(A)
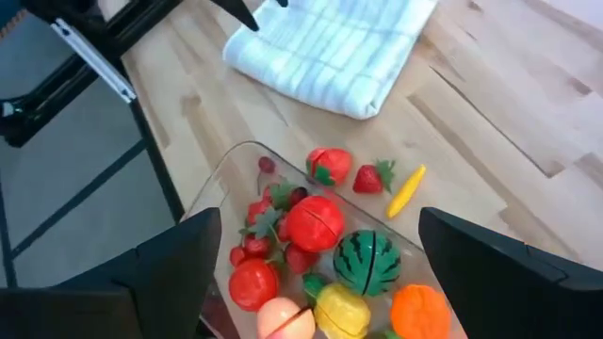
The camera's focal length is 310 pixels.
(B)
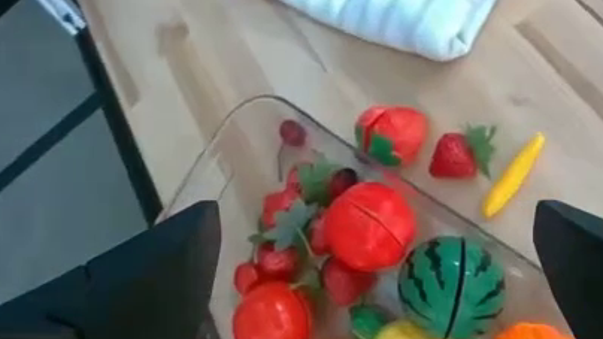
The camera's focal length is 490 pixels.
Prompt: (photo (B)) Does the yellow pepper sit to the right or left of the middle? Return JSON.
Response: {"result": "right"}

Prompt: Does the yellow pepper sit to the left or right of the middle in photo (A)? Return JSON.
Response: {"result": "right"}

